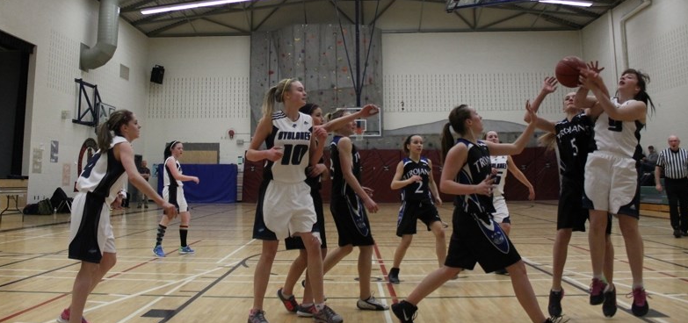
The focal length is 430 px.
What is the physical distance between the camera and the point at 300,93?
314cm

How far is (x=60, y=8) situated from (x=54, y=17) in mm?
517

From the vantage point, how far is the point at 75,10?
52.1 ft

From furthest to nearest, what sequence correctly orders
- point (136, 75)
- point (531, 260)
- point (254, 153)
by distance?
point (136, 75), point (531, 260), point (254, 153)

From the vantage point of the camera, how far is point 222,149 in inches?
815

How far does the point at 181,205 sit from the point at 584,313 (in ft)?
18.7

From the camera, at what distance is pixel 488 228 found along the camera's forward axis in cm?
265

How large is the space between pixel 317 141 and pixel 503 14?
20408mm

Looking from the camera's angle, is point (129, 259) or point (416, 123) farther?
point (416, 123)

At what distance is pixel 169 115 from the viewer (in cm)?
2096

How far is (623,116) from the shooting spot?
301 centimetres

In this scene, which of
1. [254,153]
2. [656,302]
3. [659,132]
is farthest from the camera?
[659,132]

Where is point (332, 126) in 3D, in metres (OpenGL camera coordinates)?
(-0.09, 0.27, -3.39)

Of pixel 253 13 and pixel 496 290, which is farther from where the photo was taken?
pixel 253 13

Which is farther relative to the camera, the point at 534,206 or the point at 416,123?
the point at 416,123

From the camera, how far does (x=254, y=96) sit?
67.3 ft

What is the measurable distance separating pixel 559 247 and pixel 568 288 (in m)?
1.07

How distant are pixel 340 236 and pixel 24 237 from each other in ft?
25.5

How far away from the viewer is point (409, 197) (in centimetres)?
470

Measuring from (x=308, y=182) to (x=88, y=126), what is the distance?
1659 centimetres

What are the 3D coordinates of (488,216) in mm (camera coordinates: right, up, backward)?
(911, -345, -2692)

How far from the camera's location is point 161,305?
3681 mm

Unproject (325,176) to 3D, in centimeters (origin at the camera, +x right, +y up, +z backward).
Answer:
(-15, -12, -346)
